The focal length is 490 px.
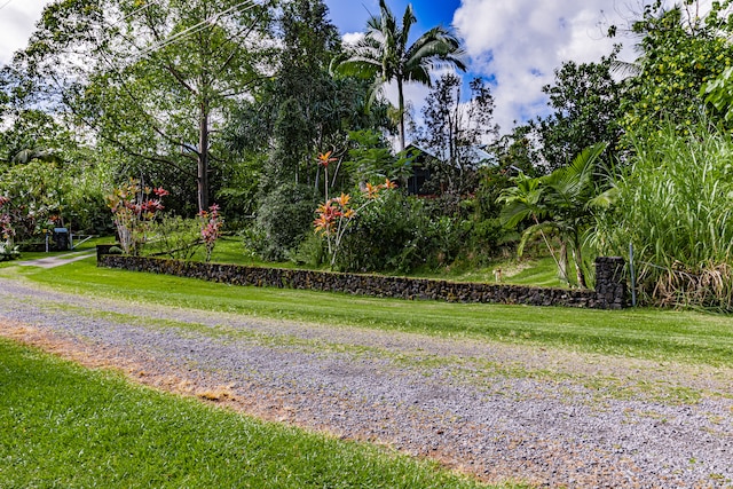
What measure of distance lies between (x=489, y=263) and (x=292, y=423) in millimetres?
9552

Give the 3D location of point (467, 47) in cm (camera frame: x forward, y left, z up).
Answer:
(1938, -400, 777)

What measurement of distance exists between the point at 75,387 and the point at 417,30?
19327 mm

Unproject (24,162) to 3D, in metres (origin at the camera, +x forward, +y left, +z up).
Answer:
(27.09, 18.86, 4.55)

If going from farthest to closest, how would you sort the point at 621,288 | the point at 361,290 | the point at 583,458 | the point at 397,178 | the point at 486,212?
the point at 397,178 → the point at 486,212 → the point at 361,290 → the point at 621,288 → the point at 583,458

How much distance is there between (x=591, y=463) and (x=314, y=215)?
41.1 feet

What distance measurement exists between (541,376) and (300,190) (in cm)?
1210

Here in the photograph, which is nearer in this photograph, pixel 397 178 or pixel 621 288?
pixel 621 288

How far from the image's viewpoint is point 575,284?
28.0ft

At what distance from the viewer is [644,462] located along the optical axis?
249 cm

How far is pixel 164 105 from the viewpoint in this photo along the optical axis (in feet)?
59.9

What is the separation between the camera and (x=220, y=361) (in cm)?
428

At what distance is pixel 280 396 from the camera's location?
3.43 meters

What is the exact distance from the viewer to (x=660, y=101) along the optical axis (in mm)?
10750

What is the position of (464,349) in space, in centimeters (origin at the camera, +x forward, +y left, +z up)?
(470, -94, -101)

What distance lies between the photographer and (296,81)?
16.4m

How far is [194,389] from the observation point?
3570 mm

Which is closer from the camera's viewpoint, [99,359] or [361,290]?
[99,359]

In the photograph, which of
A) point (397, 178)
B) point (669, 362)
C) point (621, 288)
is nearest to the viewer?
point (669, 362)

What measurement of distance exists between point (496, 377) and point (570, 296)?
419 cm

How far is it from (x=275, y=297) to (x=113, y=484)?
6.43 m

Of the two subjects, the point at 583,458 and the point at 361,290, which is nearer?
the point at 583,458

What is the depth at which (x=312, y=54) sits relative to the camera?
1680cm
